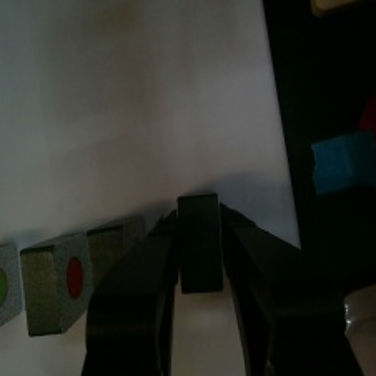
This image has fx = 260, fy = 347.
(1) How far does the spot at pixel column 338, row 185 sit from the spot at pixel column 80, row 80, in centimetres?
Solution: Just about 17.0 cm.
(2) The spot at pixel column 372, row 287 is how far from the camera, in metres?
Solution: Roughly 0.150 m.
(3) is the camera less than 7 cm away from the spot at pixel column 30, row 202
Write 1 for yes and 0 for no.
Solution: 0
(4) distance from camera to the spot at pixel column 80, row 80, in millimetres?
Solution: That's 171 mm.
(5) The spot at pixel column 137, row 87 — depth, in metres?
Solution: It's about 0.166 m away.
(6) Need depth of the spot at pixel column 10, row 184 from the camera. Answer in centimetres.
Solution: 17.7 cm or so.
